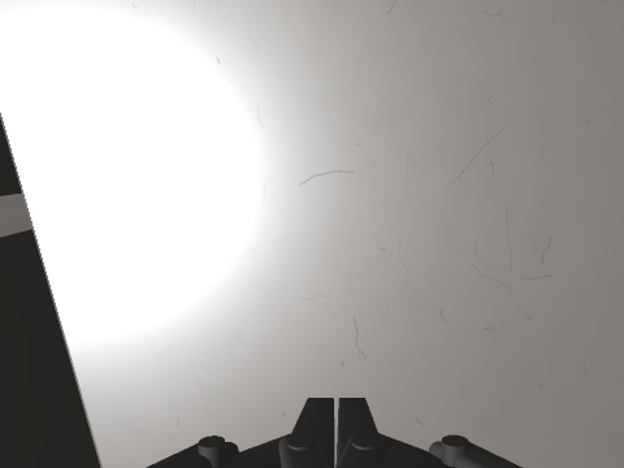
Input: For this image, determine the depth of pixel (x=494, y=407).
Output: 270 millimetres
Input: depth of pixel (x=102, y=415)
Output: 286 millimetres
Input: Checking: how far is pixel (x=102, y=415) from pixel (x=96, y=254)?
Output: 72 millimetres
Input: From pixel (x=363, y=388), how far is pixel (x=285, y=402)?
Output: 34 millimetres
